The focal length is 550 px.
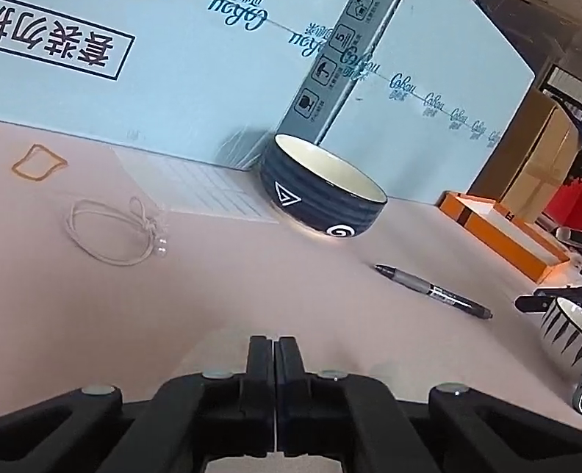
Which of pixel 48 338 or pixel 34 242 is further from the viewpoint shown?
pixel 34 242

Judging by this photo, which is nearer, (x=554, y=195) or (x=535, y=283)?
(x=535, y=283)

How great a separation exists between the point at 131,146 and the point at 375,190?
224 millimetres

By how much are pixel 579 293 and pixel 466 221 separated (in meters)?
0.268

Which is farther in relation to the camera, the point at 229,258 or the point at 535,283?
the point at 535,283

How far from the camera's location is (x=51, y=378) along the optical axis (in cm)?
19.0

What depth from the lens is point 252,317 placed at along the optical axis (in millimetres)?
307

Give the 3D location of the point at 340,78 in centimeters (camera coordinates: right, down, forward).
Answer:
(5.2, -16.4, 55.6)

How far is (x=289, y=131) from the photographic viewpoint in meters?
0.594

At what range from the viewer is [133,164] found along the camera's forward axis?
408mm

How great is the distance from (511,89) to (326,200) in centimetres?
55.4

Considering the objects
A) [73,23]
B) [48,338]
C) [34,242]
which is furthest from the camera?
[73,23]

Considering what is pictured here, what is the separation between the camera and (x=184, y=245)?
339 millimetres

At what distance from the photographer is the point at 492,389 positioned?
0.382 metres

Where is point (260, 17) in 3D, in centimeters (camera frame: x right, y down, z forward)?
(-2.4, -18.0, 43.0)

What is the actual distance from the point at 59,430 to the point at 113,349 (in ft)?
0.505

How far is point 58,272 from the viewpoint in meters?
0.249

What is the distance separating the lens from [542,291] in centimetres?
68.0

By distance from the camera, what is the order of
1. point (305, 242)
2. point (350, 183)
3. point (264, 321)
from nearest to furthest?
point (264, 321), point (305, 242), point (350, 183)

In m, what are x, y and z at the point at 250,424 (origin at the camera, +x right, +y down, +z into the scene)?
(-0.007, 0.034, 0.095)

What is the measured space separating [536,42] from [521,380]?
6.868 meters

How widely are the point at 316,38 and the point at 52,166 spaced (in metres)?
0.265

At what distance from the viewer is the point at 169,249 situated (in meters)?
0.326
